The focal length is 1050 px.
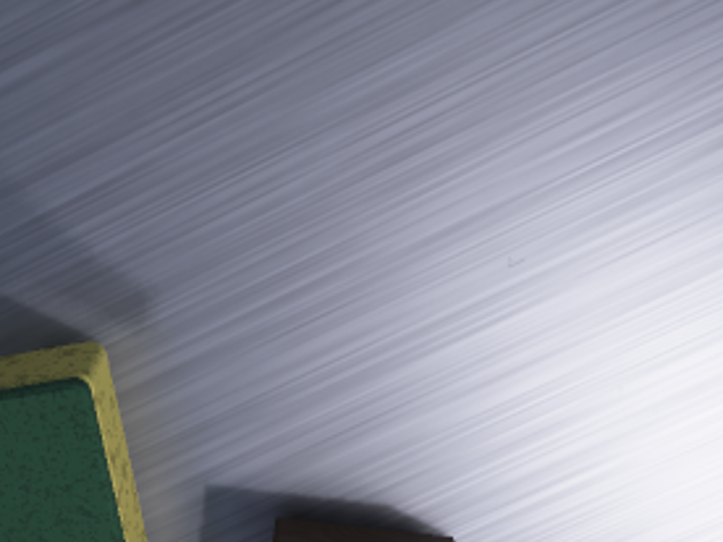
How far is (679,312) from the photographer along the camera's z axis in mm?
245

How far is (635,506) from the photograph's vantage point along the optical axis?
0.254 meters

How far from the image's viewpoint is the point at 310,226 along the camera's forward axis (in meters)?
0.231

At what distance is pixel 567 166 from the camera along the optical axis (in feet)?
0.773

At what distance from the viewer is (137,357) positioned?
0.231 meters
